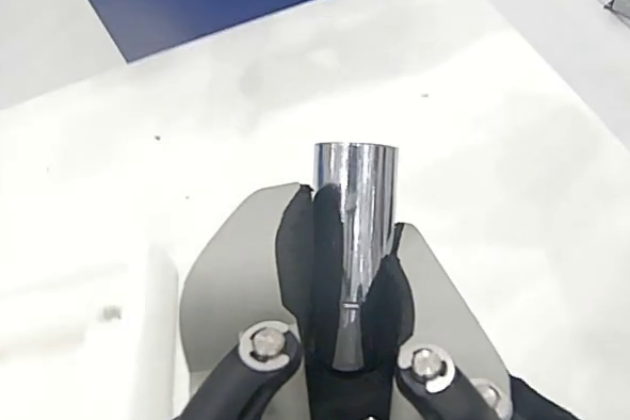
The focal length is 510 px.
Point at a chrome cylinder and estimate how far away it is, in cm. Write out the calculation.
Pixel: (353, 176)
Opposite edges: (346, 370), (356, 143)
Apparent size = √((356 − 346)² + (370 − 143)²) = 227 px
Actual size ≈ 4.9 cm
Depth = focal length × actual size / apparent size = 510 × 4.9 / 227 = 11.0 cm
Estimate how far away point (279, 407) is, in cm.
8.5
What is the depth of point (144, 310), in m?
0.340
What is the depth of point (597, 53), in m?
1.330
